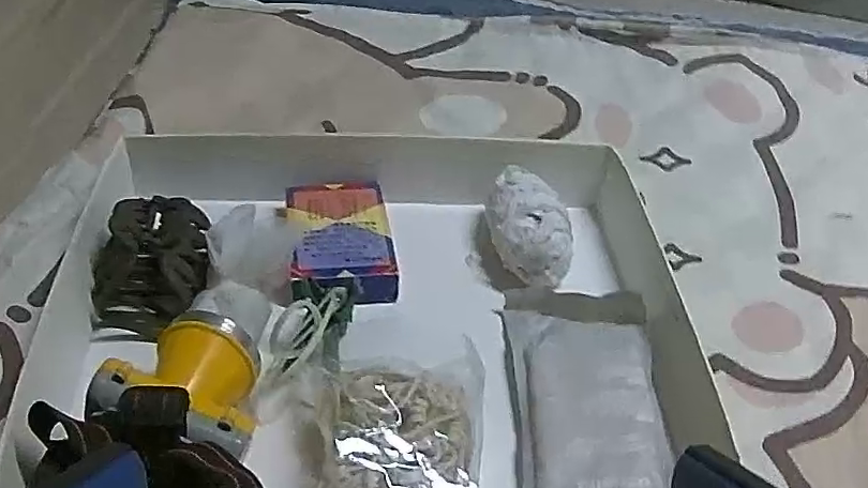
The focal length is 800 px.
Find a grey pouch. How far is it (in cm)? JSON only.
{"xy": [586, 423], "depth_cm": 36.5}
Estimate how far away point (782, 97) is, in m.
0.582
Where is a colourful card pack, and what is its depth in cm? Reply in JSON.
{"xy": [340, 240], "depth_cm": 45.4}
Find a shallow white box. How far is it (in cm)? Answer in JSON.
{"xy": [648, 258], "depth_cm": 43.4}
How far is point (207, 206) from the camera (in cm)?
50.2
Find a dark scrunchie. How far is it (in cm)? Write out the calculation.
Pixel: (147, 262)
Edges: (136, 334), (169, 197)
Apparent size = √((169 - 136)² + (334 - 197)²) = 141 px
Real size ≈ 7.8 cm
Distance from the camera = focal length × real size / apparent size = 800 × 7.8 / 141 = 44.3 cm
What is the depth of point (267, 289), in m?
0.417
